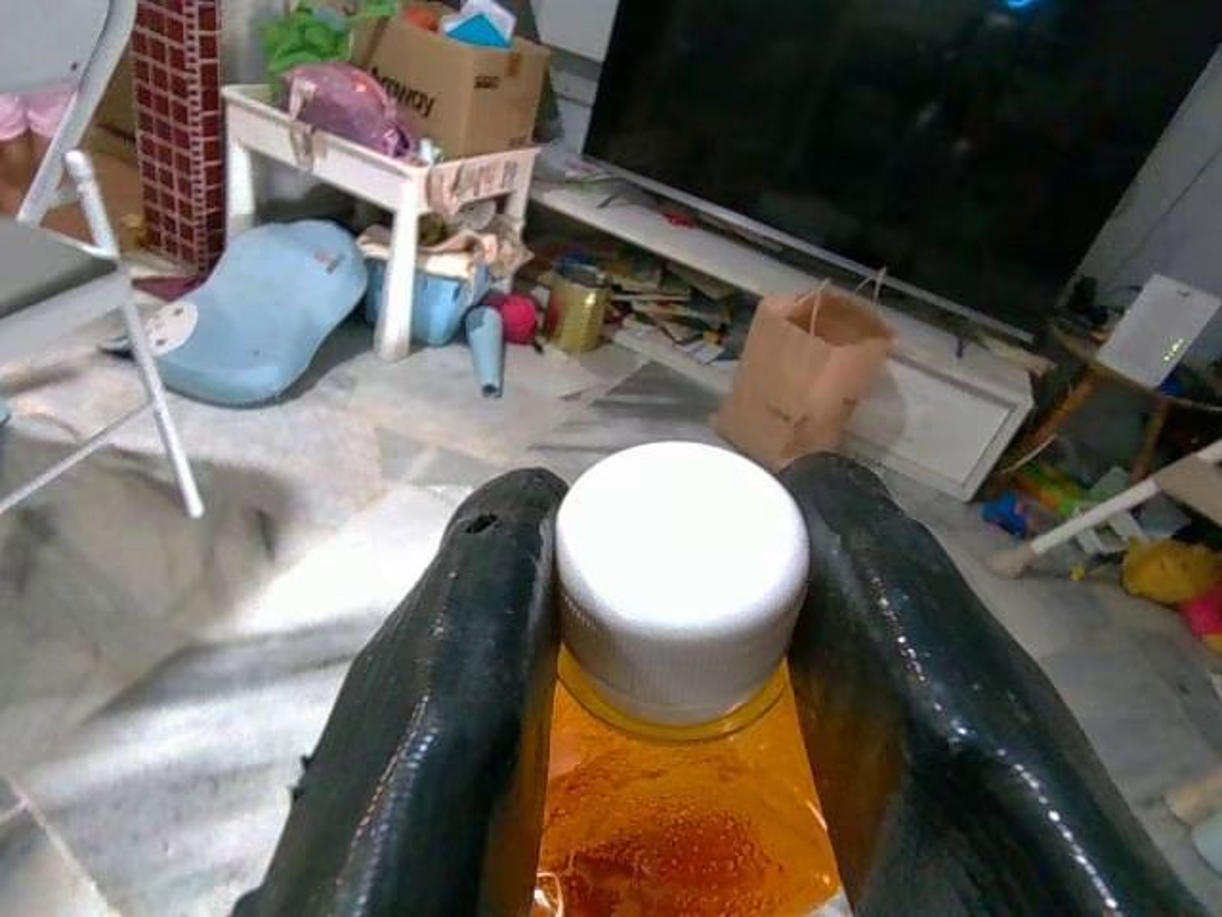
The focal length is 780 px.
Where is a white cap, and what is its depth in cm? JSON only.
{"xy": [680, 539], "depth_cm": 7.7}
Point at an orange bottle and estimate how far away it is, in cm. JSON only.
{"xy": [680, 812], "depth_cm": 9.2}
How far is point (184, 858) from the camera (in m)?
0.779
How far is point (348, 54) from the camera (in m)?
1.525
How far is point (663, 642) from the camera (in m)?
0.071
